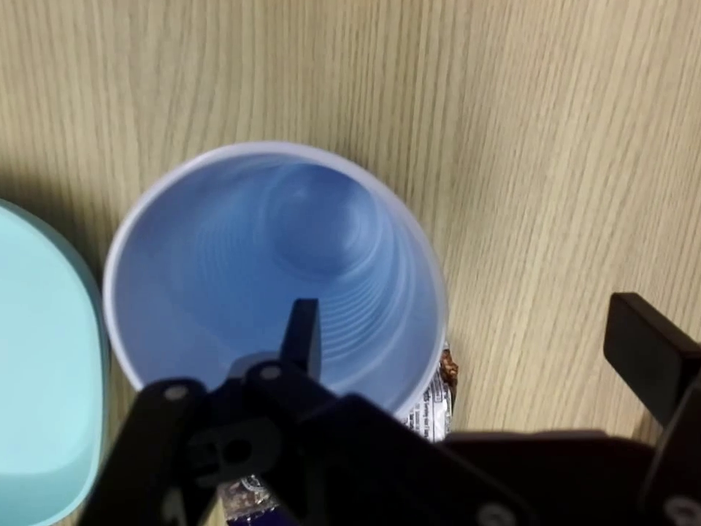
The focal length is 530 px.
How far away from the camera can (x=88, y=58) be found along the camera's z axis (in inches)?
9.38

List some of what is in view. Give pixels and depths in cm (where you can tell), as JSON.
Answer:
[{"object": "wrapped bar", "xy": [432, 409], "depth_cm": 25.8}, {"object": "blue cup", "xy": [220, 241]}]

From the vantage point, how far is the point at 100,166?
25.4 cm

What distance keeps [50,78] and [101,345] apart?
123 mm

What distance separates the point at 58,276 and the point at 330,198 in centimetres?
14.2

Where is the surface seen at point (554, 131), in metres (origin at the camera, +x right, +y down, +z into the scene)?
(0.093, -0.060, 0.239)

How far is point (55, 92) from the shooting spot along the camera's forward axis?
0.244 meters

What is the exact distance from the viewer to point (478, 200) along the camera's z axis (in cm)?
25.0

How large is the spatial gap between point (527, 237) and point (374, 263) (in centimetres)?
7.5

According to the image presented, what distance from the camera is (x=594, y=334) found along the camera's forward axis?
26.9 cm

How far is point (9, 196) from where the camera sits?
26.0cm

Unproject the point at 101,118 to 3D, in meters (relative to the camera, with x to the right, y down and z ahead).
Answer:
(-0.114, -0.066, 0.246)

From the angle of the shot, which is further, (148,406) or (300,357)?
(300,357)

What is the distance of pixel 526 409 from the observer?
0.285 metres

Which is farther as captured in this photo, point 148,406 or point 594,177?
point 594,177

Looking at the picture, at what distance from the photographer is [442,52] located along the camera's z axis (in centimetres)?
23.1

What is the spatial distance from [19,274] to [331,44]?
0.623 feet

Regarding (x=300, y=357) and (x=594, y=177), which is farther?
(x=594, y=177)
